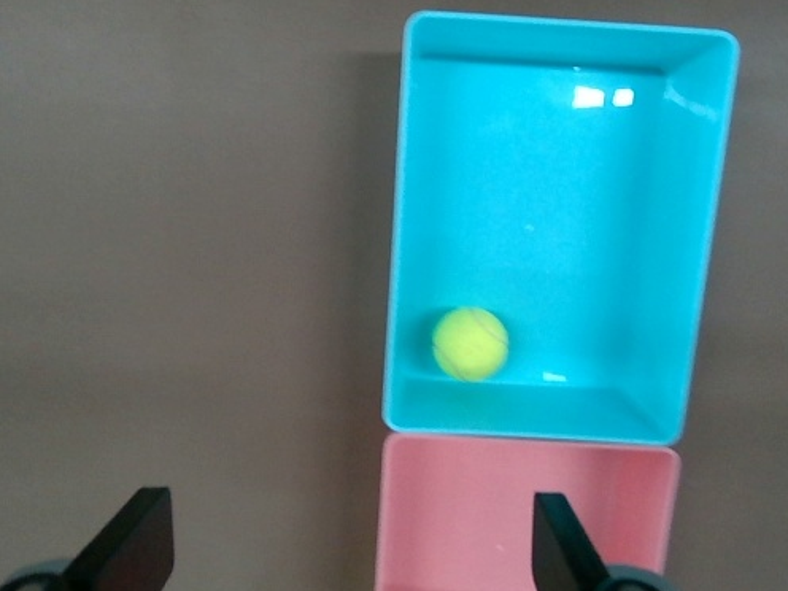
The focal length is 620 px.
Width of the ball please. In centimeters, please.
6.8 centimeters
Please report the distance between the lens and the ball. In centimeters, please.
52.5 centimeters
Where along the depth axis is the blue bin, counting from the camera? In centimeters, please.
56.5 centimeters
